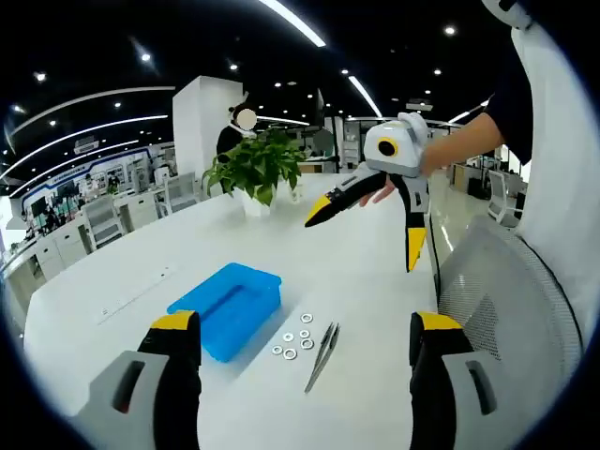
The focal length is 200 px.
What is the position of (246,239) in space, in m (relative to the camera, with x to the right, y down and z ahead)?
(-0.174, 0.042, 0.579)

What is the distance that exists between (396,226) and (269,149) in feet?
1.65

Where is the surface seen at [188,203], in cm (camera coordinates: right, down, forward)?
(-155.4, -29.2, 234.4)

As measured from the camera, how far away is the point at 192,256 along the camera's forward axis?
49.3 cm

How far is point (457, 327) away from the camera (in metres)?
0.07

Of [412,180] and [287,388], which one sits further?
[412,180]

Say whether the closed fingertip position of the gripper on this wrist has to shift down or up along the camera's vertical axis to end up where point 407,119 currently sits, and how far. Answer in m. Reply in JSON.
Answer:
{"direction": "up", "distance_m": 0.198}

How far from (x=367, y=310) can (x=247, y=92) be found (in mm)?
4439

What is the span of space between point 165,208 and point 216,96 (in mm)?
2127

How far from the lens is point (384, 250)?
467mm

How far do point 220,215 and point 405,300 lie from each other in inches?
31.16

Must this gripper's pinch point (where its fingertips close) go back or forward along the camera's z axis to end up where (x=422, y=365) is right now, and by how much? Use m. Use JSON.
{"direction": "back", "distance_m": 0.060}

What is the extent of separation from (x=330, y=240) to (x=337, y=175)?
1.20 m

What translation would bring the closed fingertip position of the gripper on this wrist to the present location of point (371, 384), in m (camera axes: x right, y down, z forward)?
(0.078, 0.133, 0.055)

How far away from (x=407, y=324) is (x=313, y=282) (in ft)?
0.64

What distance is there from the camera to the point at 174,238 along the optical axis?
2.014 ft

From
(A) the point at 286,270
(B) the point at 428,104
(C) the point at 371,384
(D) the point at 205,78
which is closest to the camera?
(C) the point at 371,384

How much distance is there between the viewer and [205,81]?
94.89 inches

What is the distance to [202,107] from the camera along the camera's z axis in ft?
8.33

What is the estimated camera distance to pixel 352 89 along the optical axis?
399.0 cm

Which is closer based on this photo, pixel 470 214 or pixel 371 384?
pixel 371 384

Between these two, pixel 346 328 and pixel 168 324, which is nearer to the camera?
pixel 168 324

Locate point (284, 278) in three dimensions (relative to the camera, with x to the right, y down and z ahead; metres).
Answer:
(-0.040, 0.109, 0.394)

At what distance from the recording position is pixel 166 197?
2.06 metres

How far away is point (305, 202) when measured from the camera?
91.5 cm

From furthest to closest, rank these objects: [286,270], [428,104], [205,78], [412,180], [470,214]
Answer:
[428,104]
[470,214]
[205,78]
[286,270]
[412,180]

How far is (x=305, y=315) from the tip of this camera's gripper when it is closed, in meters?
0.20
